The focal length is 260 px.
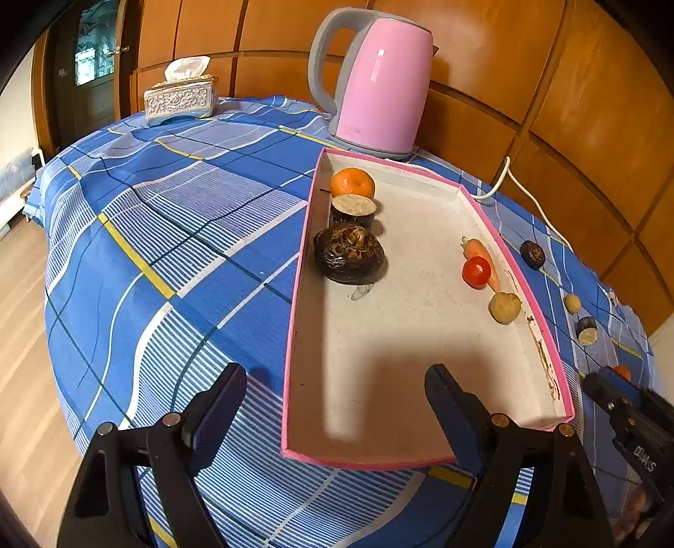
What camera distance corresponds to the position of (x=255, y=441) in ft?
0.36

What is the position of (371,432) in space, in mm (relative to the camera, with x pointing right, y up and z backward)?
(19, -70, -116)

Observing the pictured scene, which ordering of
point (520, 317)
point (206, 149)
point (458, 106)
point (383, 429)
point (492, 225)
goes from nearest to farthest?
point (383, 429)
point (520, 317)
point (492, 225)
point (206, 149)
point (458, 106)

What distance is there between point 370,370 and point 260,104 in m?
0.67

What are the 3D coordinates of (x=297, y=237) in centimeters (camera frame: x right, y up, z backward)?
(-2.9, 4.4, -20.0)

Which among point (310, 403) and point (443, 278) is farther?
point (443, 278)

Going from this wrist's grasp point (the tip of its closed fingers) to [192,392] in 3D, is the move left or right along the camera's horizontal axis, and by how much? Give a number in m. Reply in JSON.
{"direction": "left", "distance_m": 0.077}

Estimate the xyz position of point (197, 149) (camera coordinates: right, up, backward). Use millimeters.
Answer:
(-204, 215, -302)

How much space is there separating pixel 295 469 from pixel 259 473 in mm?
19

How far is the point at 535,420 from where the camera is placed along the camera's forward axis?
5.13 inches

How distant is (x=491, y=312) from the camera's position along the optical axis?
0.600 ft

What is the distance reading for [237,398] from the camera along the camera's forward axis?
100 mm

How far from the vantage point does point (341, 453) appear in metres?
0.11

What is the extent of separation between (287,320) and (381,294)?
0.07 meters

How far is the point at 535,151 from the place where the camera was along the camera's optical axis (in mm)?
349

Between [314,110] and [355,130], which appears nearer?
[355,130]

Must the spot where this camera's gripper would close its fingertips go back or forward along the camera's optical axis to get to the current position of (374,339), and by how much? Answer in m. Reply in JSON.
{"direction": "forward", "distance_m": 0.022}

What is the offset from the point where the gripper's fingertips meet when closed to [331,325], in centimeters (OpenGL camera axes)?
(-0.1, 1.6, -2.2)

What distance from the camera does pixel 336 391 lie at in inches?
5.01

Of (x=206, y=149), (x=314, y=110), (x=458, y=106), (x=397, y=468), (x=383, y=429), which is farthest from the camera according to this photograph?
(x=314, y=110)

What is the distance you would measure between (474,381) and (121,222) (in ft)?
1.03

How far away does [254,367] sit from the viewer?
12.8 centimetres

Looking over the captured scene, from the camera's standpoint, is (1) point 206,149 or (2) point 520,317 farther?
(1) point 206,149

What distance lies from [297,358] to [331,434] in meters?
0.04

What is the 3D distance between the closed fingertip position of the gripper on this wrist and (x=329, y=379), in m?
0.01

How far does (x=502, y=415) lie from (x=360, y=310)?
0.11 m

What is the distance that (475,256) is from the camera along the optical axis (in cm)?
19.7
